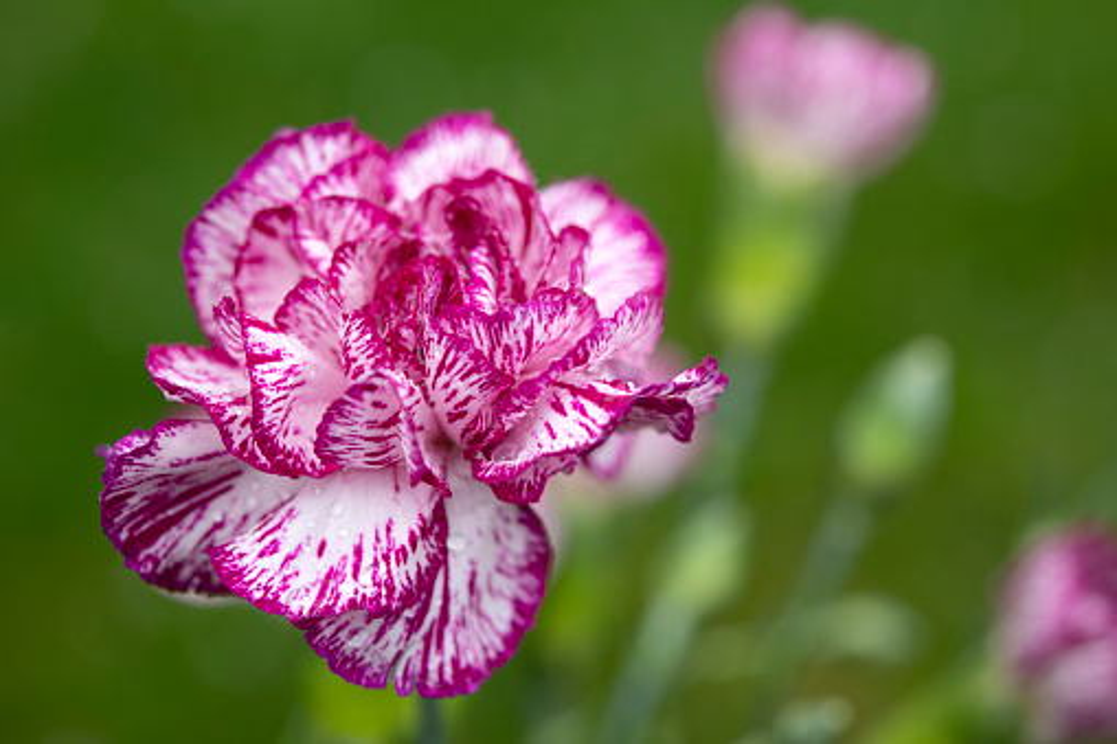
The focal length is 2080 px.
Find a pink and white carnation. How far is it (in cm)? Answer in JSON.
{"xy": [396, 391], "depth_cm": 16.5}
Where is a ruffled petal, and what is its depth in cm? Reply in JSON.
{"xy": [450, 606], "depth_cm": 16.9}
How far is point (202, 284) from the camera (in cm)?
18.0
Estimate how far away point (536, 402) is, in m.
0.169
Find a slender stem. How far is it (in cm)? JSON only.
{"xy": [804, 600], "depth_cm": 24.4}
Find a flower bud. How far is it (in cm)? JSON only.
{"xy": [896, 415], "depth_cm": 23.0}
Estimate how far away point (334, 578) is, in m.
0.164
